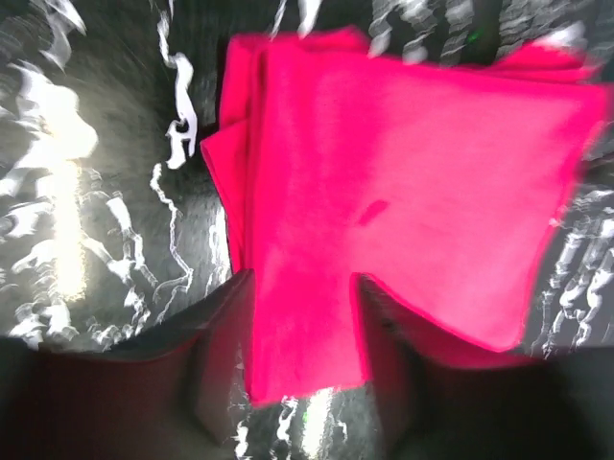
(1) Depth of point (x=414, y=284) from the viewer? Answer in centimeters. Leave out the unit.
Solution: 24.6
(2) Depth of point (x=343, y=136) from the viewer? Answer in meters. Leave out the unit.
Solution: 0.188
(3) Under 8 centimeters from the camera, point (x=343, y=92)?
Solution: No
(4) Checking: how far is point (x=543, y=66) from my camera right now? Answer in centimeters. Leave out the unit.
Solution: 24.1
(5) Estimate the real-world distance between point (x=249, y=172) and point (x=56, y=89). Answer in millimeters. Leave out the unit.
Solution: 90
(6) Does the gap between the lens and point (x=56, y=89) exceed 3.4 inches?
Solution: Yes
